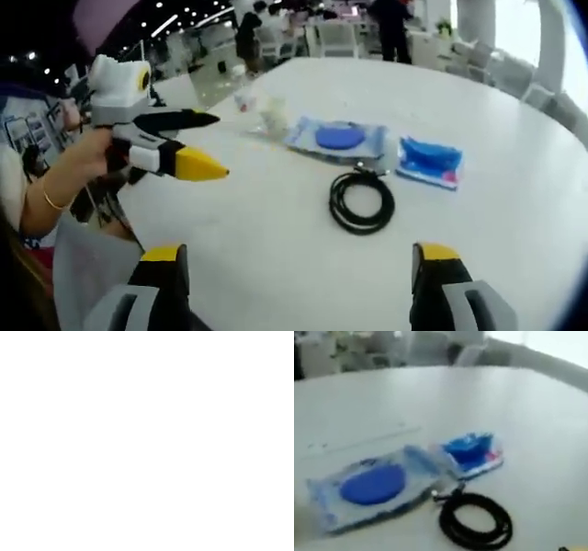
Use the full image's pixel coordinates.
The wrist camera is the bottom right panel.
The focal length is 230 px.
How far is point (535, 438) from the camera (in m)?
0.581
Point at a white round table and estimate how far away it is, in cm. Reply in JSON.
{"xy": [554, 432], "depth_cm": 63.5}
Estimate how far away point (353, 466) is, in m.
0.387
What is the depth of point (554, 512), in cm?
34.1
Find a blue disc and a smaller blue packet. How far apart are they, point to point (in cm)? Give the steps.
Blue disc: pixel (371, 487), depth ≈ 34.1 cm
Smaller blue packet: pixel (470, 451), depth ≈ 43.2 cm
Gap in the image plane ≈ 17.9 cm
Depth gap = 43.2 - 34.1 = 9.1 cm
Straight-line distance = √(gap in the image plane² + depth gap²) = √(17.9² + 9.1²) = 20.1 cm
